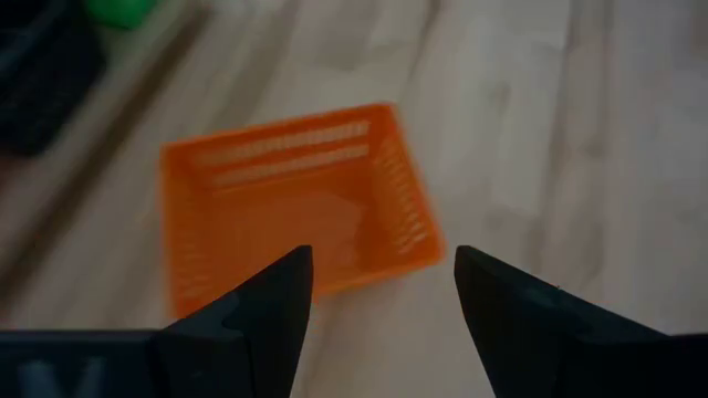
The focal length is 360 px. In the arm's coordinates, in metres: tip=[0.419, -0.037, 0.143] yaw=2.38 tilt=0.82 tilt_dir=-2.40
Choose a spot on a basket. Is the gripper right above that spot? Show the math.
Basket: at (293, 210)
Where the gripper would land: (357, 330)
Error right in the image ≈ -0.048 m
Error up in the image ≈ 0.084 m
Image right, in the arm's axes = (cos(yaw), sin(yaw)) = (cos(2.38), sin(2.38)) = (-0.724, 0.690)
Image up, in the arm's axes = (-sin(yaw), cos(yaw)) = (-0.690, -0.724)
Move = error right · image right + error up · image up = -0.048 · (-0.724, 0.690) + 0.084 · (-0.690, -0.724) = (-0.023, -0.094) m
Target = tip + move = (0.419, -0.037) + (-0.023, -0.094) = (0.396, -0.131) m
Length of the move = √((-0.023)² + (-0.094)²) = 0.097 m
Lined up (within 0.02 m)? 0.097 ≥ 0.02, so no
